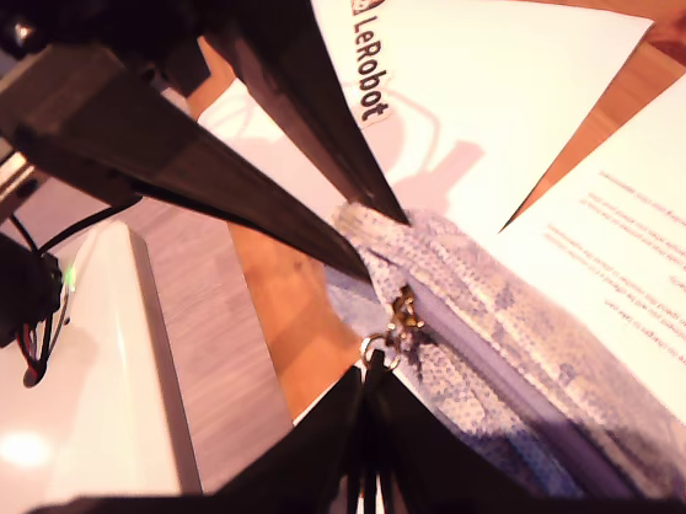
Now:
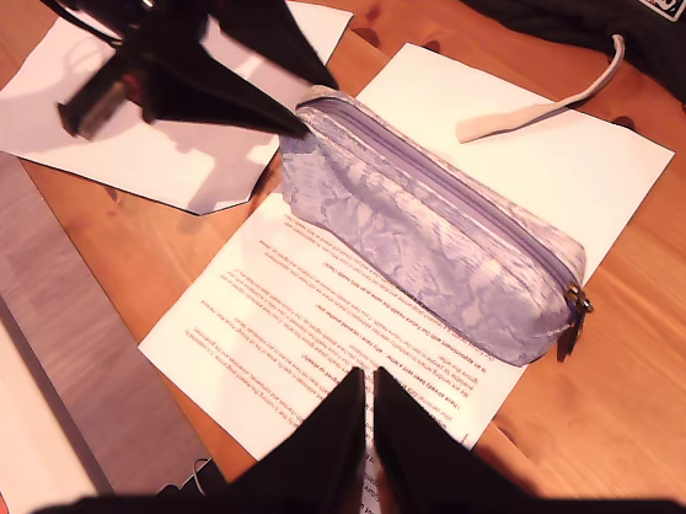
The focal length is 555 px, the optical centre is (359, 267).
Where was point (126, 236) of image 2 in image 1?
[307, 298]
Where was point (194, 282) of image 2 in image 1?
hidden
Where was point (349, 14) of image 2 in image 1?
[648, 21]
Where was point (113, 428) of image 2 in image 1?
out of view
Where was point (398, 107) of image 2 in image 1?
out of view
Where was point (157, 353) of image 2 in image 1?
hidden
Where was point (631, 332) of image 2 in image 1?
out of view
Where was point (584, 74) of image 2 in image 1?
out of view
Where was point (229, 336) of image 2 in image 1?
hidden
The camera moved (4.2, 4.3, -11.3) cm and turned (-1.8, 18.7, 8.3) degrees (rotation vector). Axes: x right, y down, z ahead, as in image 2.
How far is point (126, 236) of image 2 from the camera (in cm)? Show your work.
Same point in image 1: (307, 298)
Lens distortion: small
Without the rotation = (307, 298) rotated by (1.8, -18.7, -8.3) degrees = (117, 304)
Shift in y = 304 − 236 = 68 px
Pixels from centre = 304 − 267 = 37 px
Depth = (focal length × move down − pixels from centre × move ahead) ÷ shift = (555 × 4.3 − 37 × (-11.3)) ÷ 68 = (2386.5 − (-418.1)) ÷ 68 = 2804.6 ÷ 68 = 41.2 cm
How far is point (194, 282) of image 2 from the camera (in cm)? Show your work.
Same point in image 1: hidden, so can't triangulate
Depth ≈ 38.4 cm
